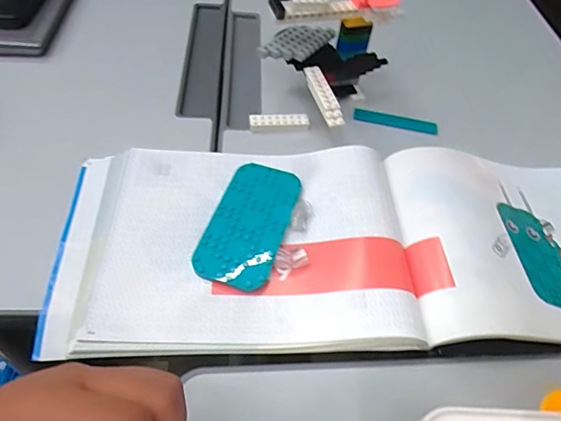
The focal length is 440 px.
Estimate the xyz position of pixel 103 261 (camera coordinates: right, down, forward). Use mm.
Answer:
(-140, 40, 347)

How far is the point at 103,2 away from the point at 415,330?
0.72m

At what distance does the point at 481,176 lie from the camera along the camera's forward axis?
1.377 feet

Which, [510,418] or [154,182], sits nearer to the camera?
[510,418]

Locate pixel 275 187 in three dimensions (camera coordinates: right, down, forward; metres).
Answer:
(-0.004, -0.021, 0.393)

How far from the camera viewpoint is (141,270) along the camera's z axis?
1.119 feet

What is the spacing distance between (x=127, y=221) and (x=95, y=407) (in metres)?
0.20

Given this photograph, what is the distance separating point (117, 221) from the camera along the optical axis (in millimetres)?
371

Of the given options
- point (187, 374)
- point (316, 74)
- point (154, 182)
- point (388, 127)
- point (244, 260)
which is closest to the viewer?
point (187, 374)

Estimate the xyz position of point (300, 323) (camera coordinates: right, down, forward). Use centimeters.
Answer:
(1.5, 8.4, 32.4)

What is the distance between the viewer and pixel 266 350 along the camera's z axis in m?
0.32

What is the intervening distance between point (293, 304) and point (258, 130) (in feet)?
0.67

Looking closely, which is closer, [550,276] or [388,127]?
[550,276]

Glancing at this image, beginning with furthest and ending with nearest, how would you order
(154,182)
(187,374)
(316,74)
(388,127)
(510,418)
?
1. (388,127)
2. (316,74)
3. (154,182)
4. (187,374)
5. (510,418)

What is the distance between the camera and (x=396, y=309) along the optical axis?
324 millimetres

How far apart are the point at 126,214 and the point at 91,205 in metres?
0.03

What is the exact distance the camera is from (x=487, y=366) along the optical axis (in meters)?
0.33

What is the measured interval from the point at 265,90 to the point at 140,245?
0.818 ft

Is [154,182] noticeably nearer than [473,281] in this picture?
No

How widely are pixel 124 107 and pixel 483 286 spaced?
935 mm

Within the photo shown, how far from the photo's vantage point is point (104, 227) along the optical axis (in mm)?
367

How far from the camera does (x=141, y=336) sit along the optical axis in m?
0.31

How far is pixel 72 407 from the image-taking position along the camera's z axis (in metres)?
0.19
